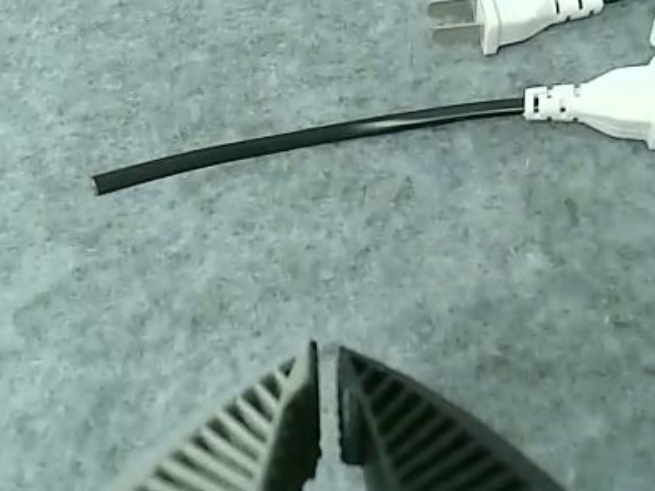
[request] How far away from the viewer does point (x=299, y=112) sit? Report lengths in metres.
[reply] Depth: 0.235 m.
[request] How far is point (x=184, y=215) from me, looking through this camera? Report lengths in metres.
[reply] Estimated at 0.225 m.
[request] does point (x=244, y=368) exceed 0.37 m in distance from the camera
Answer yes or no.
[reply] no
[request] What's the distance between point (x=299, y=112) and point (x=552, y=297)? Report lengths in metres.
[reply] Close to 0.099 m.
[request] How far from the camera would you say point (x=185, y=455) is? Report lengths in metres.
[reply] Maybe 0.100 m.
[request] Which of these is closer to the viewer: point (x=80, y=325) or point (x=552, y=297)?
[reply] The closer one is point (x=552, y=297).
[request] So how far away from us is point (x=350, y=5) in this picture? Report lengths in metres.
[reply] Approximately 0.254 m.
